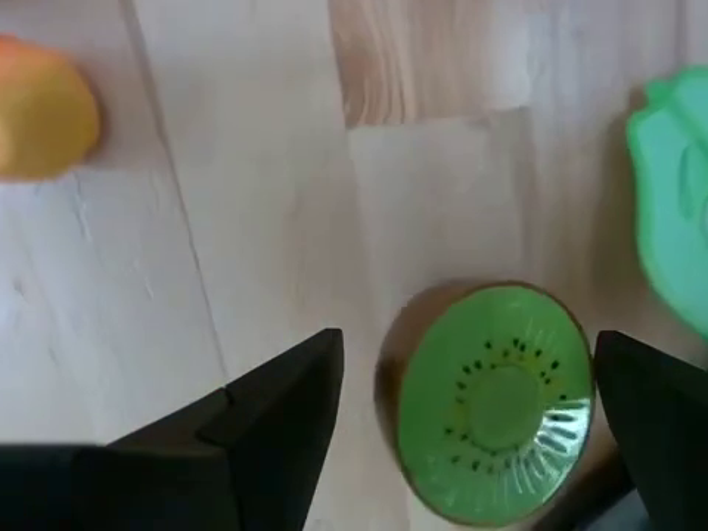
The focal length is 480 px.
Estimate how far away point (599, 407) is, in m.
0.128
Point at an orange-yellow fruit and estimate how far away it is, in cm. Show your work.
Location: (19, 108)
Edge pixels: (28, 42), (28, 179)
Size in pixels = 179 - 42 = 137 px
Actual size ≈ 2.8 cm
Depth = focal length * actual size / size in pixels = 480 * 2.8 / 137 = 9.8 cm
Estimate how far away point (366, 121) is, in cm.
11.2
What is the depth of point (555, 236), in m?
0.118
